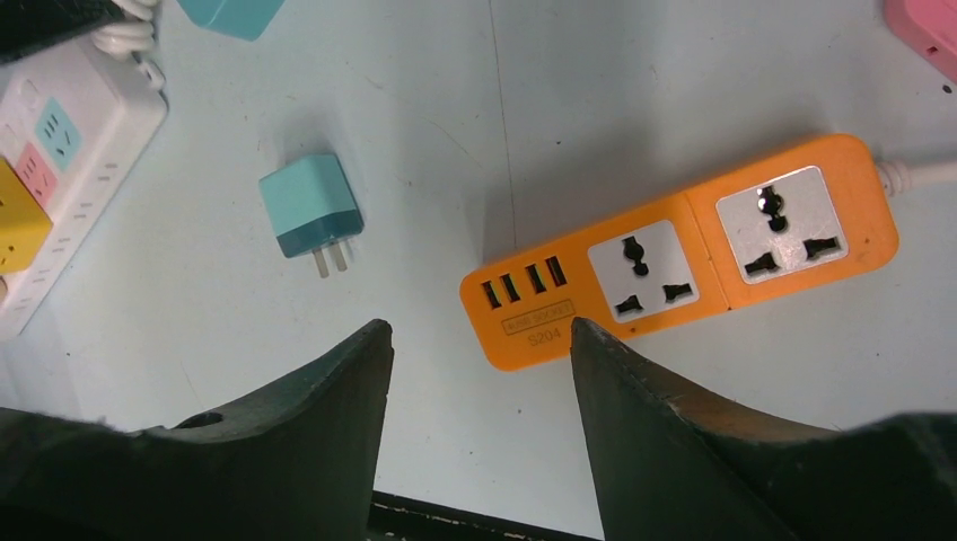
How far does the TCP still need to travel forward to reach the level of the orange power strip near x=782, y=228? Use centimetres. Looks like 3.7 centimeters.
Robot, how far forward along the gripper's pointing direction is the white power strip near x=85, y=106 from your fingertips? Use centimetres. Still 17.3 centimeters.
How far sideways must you move the gripper to be aligned with the orange power strip near x=782, y=228? Use centimetres. About 10.5 centimeters to the right, I think.
Need the left-right offset of the white power strip near x=85, y=106 wrt the fingertips. Use centimetres. 23.4 centimeters to the left to line up with the white power strip near x=85, y=106.
